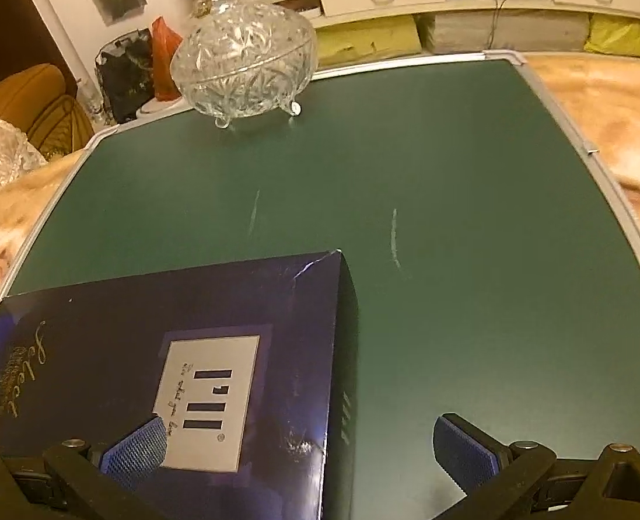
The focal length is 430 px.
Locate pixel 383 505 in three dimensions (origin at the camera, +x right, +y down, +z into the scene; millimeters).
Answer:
(31, 113, 179)

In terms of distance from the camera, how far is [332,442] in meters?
0.163

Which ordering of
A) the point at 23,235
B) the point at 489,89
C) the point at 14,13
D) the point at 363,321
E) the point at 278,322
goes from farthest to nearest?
1. the point at 14,13
2. the point at 23,235
3. the point at 489,89
4. the point at 363,321
5. the point at 278,322

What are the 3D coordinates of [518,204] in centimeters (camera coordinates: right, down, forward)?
(14.2, -4.2, 28.7)

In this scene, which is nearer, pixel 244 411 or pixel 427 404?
pixel 244 411

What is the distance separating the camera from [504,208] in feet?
0.943

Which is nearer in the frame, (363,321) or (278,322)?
(278,322)

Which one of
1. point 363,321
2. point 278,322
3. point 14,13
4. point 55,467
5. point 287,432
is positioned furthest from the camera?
point 14,13

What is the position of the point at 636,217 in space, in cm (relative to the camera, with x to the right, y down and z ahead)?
(22.4, -3.8, 24.9)

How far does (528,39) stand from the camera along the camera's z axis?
148.6 centimetres

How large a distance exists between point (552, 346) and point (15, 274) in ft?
1.597

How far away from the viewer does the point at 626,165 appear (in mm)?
312

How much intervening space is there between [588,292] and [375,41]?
1.628 meters

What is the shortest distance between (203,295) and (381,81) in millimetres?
345

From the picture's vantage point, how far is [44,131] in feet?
3.896

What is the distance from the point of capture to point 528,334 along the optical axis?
0.723ft

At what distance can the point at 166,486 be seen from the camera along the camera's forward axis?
15.7cm

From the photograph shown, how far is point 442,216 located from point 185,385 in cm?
20.2

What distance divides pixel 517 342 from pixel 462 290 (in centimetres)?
4.8

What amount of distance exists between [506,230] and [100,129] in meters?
2.038

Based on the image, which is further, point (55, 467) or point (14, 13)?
point (14, 13)

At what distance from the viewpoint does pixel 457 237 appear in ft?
0.916

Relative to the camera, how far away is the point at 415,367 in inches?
8.82
